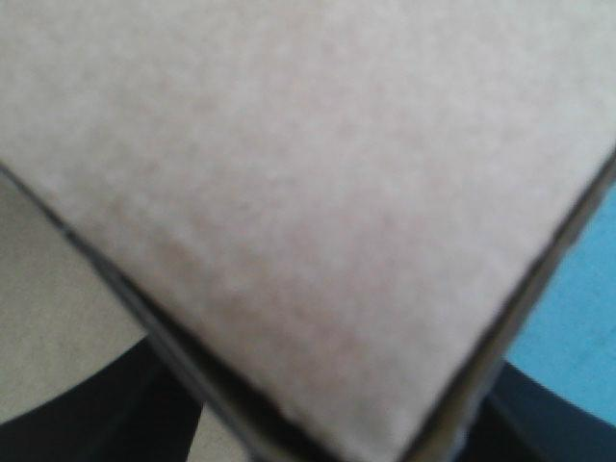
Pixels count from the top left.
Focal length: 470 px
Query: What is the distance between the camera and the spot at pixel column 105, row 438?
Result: Approximately 63 mm.
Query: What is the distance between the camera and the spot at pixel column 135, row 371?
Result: Somewhere near 84 mm.
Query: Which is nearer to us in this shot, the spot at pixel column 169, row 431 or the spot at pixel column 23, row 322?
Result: The spot at pixel column 169, row 431, by the look of it.
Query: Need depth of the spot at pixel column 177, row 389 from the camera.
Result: It's 95 mm away.
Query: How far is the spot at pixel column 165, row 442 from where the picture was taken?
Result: I'd estimate 88 mm.
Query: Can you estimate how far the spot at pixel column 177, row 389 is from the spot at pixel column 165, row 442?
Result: Roughly 10 mm in a straight line.
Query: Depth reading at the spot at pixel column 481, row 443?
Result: Around 79 mm.
